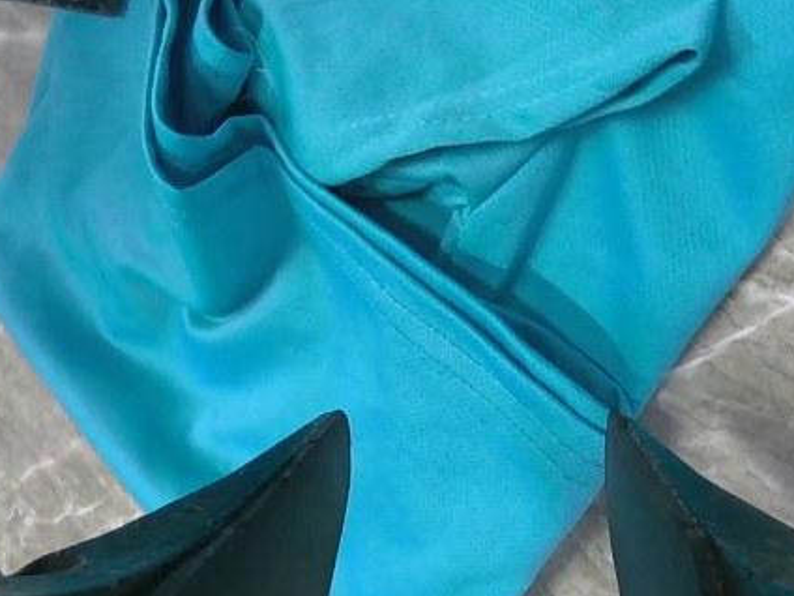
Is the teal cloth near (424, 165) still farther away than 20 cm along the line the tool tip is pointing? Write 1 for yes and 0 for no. 0
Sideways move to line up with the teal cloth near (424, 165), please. left 15 mm
